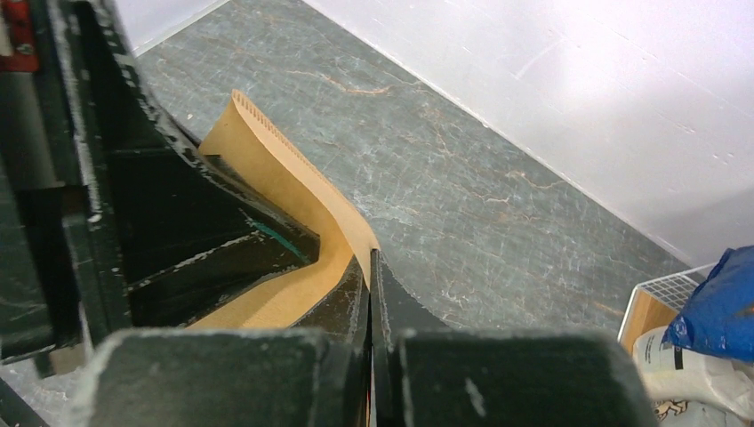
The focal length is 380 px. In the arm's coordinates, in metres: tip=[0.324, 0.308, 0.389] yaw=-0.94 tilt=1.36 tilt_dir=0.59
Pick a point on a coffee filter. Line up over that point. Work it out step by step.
Coffee filter: at (285, 178)
Spot straight below the gripper: (327, 361)
Error right in the image ≈ -0.034 m
Error up in the image ≈ 0.027 m
Image right, in the arm's axes = (cos(yaw), sin(yaw)) = (cos(-0.94), sin(-0.94)) = (0.590, -0.808)
Image up, in the arm's axes = (-sin(yaw), cos(yaw)) = (0.808, 0.590)
Move = error right * image right + error up * image up = -0.034 * (0.590, -0.808) + 0.027 * (0.808, 0.590) = (0.002, 0.043) m
Goal = tip + move = (0.324, 0.308) + (0.002, 0.043) = (0.326, 0.351) m
Distance to move = sqrt(0.002^2 + 0.043^2) = 0.043 m
Already lined up (within 0.02 m)? 0.043 >= 0.02, so no
